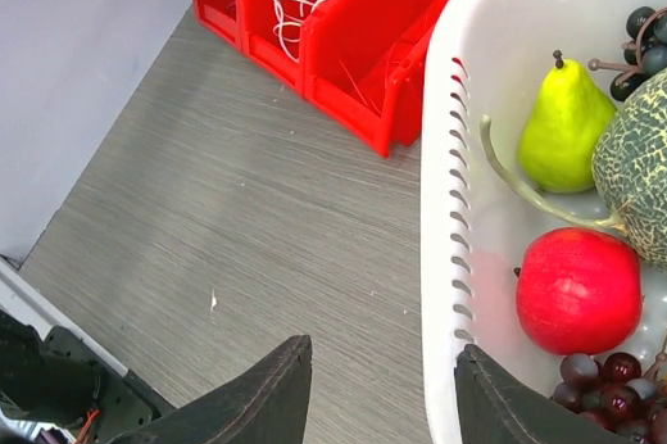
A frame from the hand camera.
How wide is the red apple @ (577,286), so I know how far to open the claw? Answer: 65 mm
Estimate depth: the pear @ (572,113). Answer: 303 mm
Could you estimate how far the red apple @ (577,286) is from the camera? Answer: 270 mm
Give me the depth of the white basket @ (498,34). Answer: 288 mm
